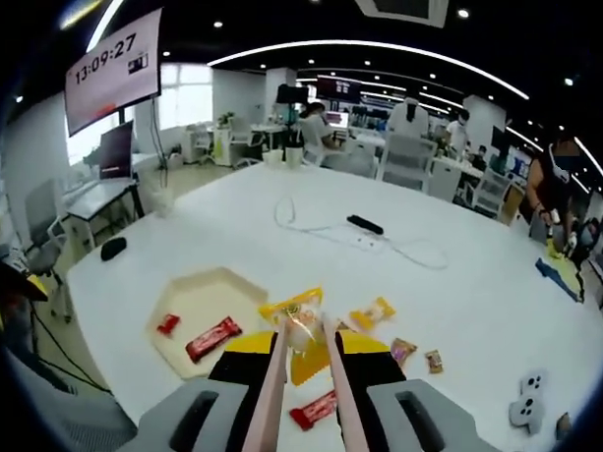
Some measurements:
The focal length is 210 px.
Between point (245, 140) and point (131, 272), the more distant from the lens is point (245, 140).
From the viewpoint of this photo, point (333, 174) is 1016 millimeters away.
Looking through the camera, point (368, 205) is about 714 millimeters away.
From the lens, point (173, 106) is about 3506 millimeters away.
